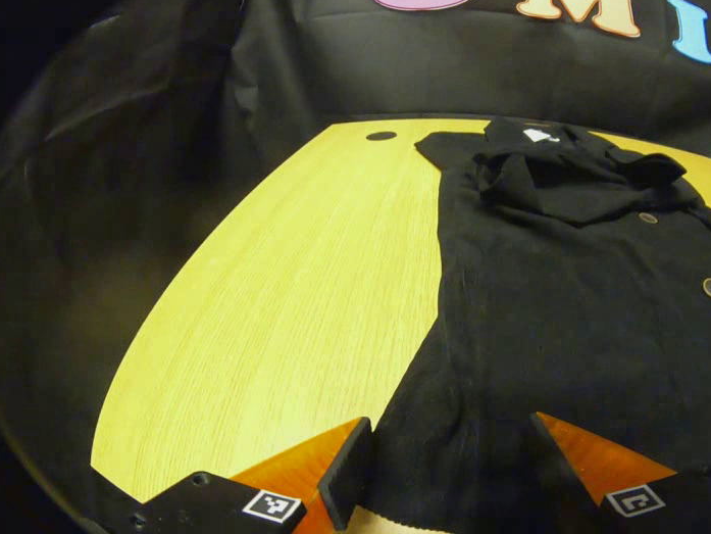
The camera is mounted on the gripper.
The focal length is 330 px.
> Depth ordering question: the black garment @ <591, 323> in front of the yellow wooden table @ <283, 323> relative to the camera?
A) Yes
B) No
A
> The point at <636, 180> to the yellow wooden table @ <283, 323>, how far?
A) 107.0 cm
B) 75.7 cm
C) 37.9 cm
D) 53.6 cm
C
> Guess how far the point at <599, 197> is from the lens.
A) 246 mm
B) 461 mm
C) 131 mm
A
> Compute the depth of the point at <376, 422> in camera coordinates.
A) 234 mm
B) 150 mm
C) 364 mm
B
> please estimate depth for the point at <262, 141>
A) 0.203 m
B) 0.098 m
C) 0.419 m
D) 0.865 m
D
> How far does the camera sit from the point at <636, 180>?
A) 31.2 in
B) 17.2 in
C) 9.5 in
C
